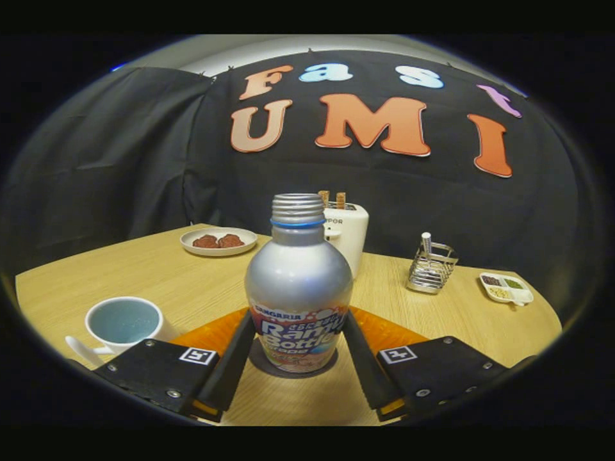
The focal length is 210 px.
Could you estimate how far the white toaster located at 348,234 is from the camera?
36.5 centimeters
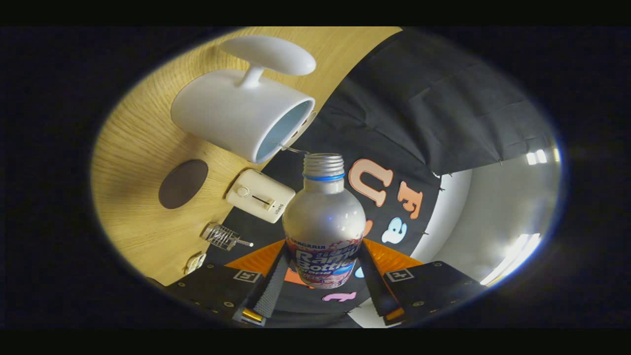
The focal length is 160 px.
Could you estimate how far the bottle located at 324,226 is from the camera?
10.0 centimeters
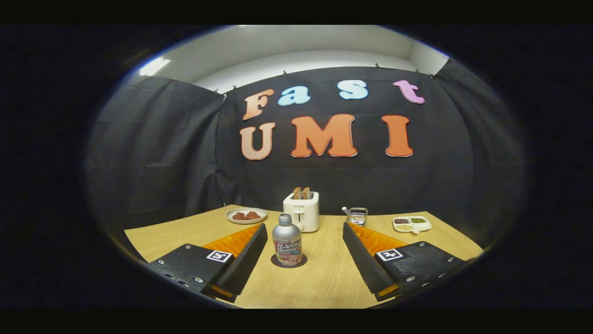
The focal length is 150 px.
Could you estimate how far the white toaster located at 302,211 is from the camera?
51.8 centimeters
